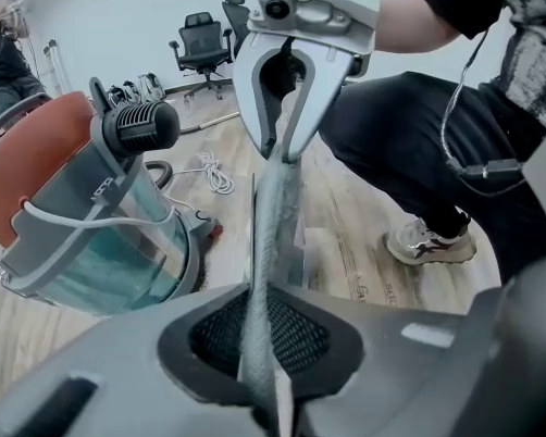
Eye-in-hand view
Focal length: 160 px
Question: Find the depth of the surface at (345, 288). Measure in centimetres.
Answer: Roughly 39.3 centimetres from the viewpoint.

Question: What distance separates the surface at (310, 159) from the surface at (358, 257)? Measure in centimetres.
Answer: approx 47.1 centimetres

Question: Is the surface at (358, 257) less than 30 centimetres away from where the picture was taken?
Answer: No

